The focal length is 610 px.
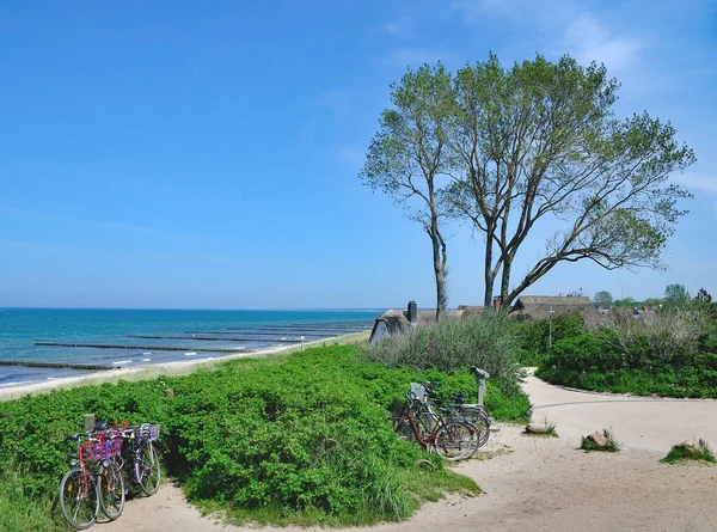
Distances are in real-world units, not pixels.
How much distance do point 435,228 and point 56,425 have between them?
67.8ft

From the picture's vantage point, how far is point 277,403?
7.72m

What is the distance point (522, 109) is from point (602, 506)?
19.8m

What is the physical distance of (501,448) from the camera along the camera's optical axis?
952 cm

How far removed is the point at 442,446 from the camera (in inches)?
345

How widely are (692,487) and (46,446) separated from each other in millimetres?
7473

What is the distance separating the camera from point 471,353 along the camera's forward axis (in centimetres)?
1349

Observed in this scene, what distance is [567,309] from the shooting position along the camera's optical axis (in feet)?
117

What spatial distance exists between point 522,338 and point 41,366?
1107 inches

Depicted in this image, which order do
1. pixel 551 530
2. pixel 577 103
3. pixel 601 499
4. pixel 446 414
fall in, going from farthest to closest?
1. pixel 577 103
2. pixel 446 414
3. pixel 601 499
4. pixel 551 530

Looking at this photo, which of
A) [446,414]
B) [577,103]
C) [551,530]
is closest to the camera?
[551,530]

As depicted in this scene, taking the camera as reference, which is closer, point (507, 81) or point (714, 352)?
point (714, 352)

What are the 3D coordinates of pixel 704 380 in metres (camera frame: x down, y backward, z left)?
(2.96, -15.69, -8.94)

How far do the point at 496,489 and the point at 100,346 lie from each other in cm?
5315

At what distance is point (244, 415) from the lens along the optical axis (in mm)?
7305

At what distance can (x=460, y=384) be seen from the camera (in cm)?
1094

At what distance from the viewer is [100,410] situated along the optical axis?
7.41 meters

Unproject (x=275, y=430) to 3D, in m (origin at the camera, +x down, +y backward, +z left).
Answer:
(1.84, -6.78, 0.93)

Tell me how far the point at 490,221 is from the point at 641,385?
10.9 m

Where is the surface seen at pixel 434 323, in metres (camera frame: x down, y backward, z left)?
(1.48, -15.70, -1.96)

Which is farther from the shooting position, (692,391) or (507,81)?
(507,81)

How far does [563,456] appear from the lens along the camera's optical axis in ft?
30.0

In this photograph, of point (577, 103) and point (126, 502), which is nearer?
point (126, 502)
